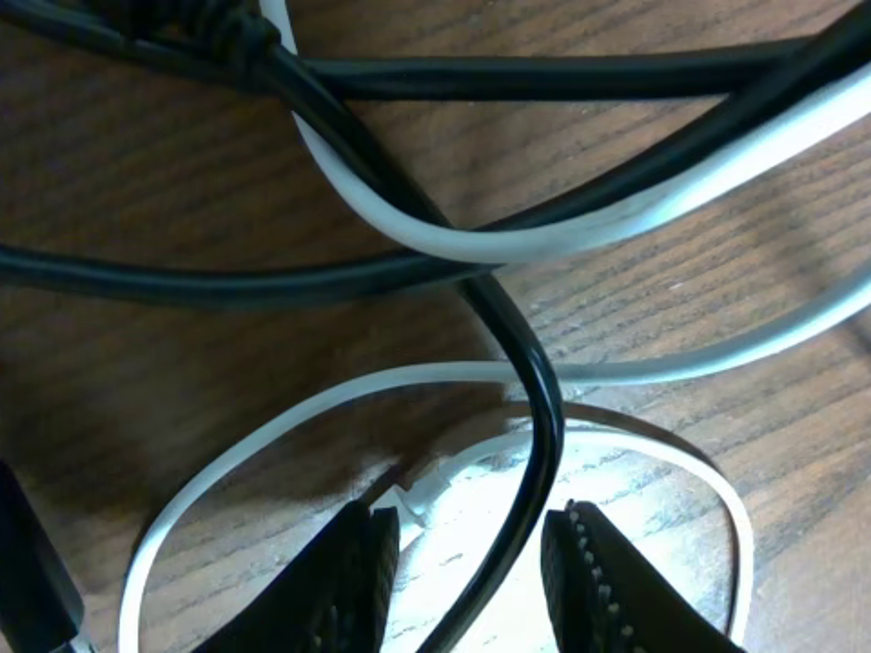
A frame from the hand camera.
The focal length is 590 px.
How far vertically does the wood grain seen at (66, 153) sit from the gripper's forward line, in the gripper's own frame? 2.3 inches up.
Relative to my fingertips, how far to the side is the wood grain seen at (66, 153)? 2.2 inches left.
What's the camera depth reading for the wood grain seen at (66, 153)? About 3.2 inches.
